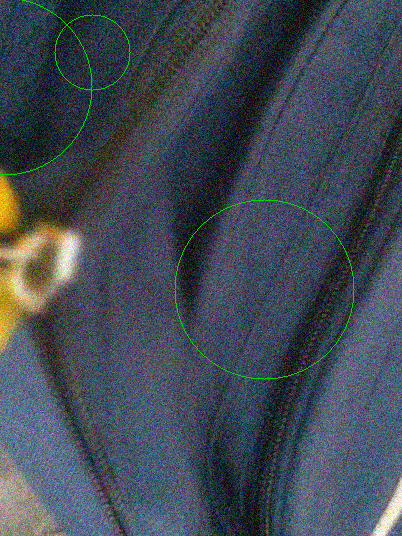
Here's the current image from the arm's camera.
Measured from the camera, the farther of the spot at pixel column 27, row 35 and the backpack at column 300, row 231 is the backpack at column 300, row 231.
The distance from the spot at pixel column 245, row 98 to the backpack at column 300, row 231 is 0.04m.
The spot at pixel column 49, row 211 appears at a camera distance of 0.09m.
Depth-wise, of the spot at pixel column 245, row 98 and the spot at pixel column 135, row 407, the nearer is the spot at pixel column 135, row 407.
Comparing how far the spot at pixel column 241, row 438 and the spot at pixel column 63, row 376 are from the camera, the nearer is the spot at pixel column 63, row 376.
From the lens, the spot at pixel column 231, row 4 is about 0.10m away.
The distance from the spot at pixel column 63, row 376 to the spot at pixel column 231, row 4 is 0.08m.
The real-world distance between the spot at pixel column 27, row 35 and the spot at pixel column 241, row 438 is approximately 0.11m.
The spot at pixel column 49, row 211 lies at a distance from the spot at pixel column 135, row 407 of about 0.04m.
